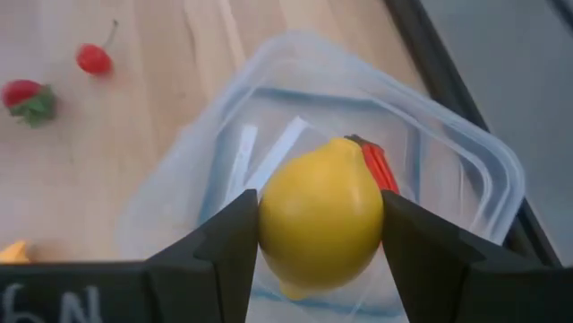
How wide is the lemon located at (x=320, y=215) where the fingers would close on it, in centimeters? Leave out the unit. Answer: 4.1
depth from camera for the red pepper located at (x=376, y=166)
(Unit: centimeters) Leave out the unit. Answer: 20.2
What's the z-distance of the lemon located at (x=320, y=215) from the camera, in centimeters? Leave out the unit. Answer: 8.4
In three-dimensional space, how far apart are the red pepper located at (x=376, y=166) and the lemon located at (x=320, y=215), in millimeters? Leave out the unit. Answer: 130
